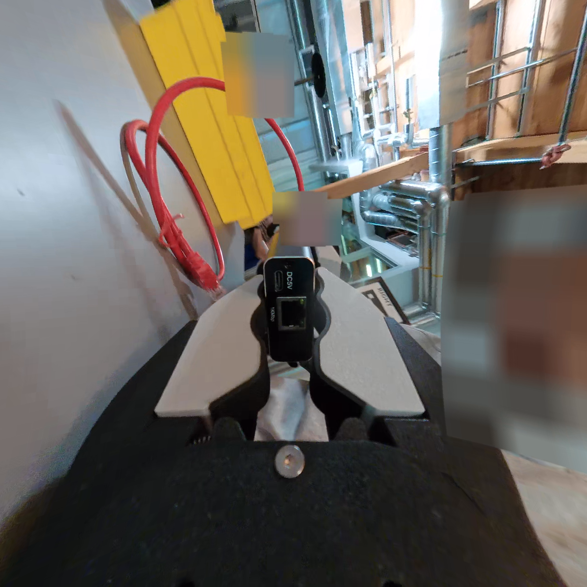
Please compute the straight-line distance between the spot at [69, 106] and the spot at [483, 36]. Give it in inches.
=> 152.7 inches
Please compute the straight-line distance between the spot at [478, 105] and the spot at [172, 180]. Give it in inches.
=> 137.6 inches
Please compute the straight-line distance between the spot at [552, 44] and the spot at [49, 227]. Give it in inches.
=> 138.6 inches
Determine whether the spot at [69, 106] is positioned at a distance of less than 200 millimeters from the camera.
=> yes
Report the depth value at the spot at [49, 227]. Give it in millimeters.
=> 85 millimeters
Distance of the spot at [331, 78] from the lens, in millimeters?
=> 4450 millimeters
